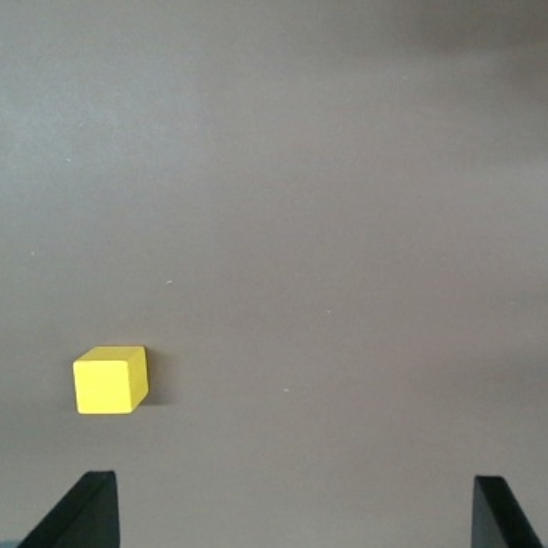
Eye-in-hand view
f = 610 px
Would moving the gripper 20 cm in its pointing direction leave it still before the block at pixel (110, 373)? yep
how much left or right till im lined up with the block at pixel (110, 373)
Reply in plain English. Centering the tool tip on the block at pixel (110, 373) calls for a sideways translation of 18.9 cm left.
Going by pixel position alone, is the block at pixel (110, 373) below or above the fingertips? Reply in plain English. The block at pixel (110, 373) appears above the fingertips in the image.
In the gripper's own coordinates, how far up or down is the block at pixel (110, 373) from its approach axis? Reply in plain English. The up/down offset of the block at pixel (110, 373) from the tool axis, in the gripper's frame, is 7.3 cm down.
